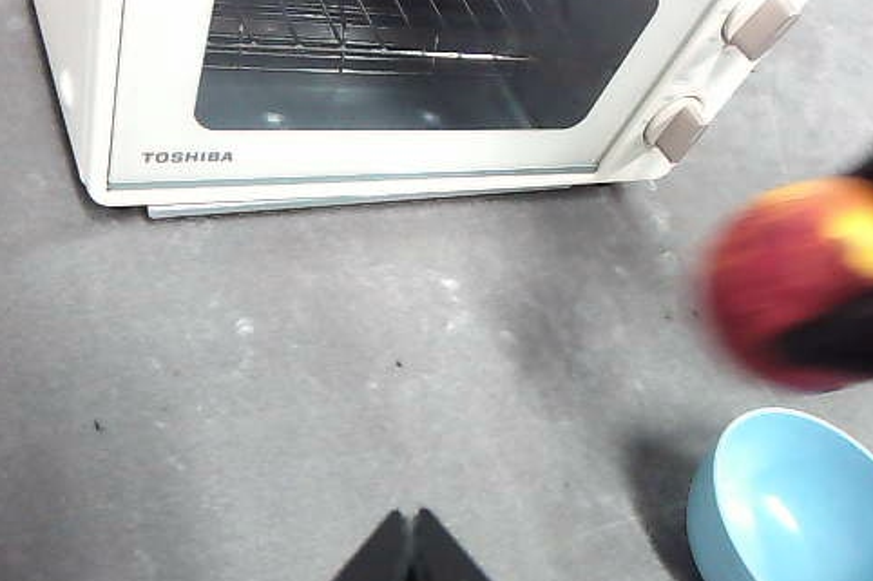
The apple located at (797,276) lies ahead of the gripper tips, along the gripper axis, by 0.137 m.
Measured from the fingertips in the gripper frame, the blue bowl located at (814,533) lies 0.206 m to the right, 0.175 m down and 0.259 m forward.
